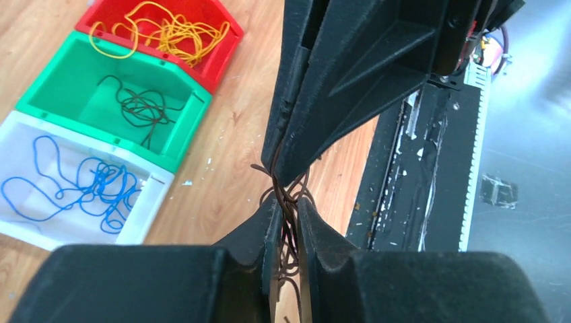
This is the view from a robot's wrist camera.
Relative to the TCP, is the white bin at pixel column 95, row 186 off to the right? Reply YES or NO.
NO
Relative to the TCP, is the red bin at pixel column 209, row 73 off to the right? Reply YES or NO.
NO
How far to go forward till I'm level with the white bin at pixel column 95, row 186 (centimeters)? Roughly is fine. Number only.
13
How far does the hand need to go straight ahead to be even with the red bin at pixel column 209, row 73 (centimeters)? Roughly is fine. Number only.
27
